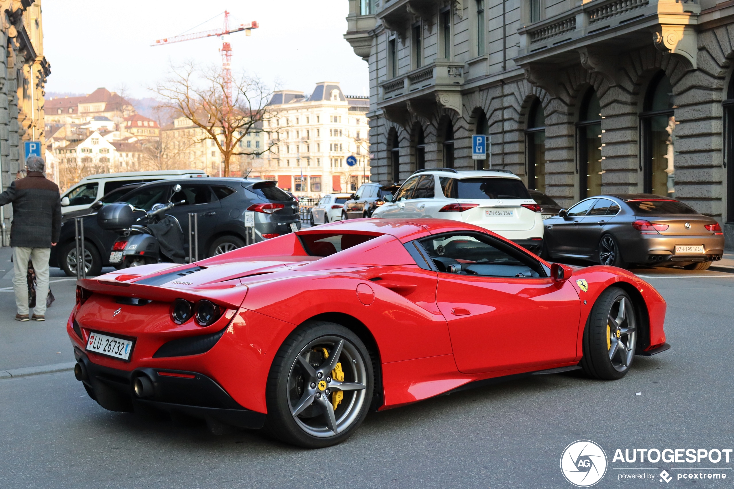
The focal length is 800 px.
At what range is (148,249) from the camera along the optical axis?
10.1 metres

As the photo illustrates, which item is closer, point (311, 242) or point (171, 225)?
point (311, 242)

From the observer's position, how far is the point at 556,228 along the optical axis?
16.2m

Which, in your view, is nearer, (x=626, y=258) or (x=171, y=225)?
(x=171, y=225)

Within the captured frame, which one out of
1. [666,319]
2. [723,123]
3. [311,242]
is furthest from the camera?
[723,123]

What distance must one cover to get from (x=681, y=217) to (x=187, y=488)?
11733 millimetres

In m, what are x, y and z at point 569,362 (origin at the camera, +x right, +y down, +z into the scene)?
(1.43, 0.84, 5.70)

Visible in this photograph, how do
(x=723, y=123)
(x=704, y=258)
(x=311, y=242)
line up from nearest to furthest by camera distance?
(x=311, y=242)
(x=704, y=258)
(x=723, y=123)

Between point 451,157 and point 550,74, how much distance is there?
10.1 meters

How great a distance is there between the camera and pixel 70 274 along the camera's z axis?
47.5ft

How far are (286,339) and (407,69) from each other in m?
35.2

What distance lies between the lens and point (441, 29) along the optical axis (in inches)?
1353

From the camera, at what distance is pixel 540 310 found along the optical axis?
17.8 ft

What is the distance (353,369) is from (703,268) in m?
12.0

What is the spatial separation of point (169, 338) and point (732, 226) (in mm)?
17351

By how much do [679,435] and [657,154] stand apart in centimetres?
1820

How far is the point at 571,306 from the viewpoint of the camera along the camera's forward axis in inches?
221

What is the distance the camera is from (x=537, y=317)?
5.39 meters

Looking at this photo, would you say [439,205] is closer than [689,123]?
Yes

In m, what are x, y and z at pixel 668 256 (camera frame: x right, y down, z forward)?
(5.06, 0.20, 13.51)

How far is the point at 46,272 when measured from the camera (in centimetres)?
930

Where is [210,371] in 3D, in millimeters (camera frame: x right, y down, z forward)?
(-790, 643, 4070)

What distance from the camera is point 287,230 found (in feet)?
46.3
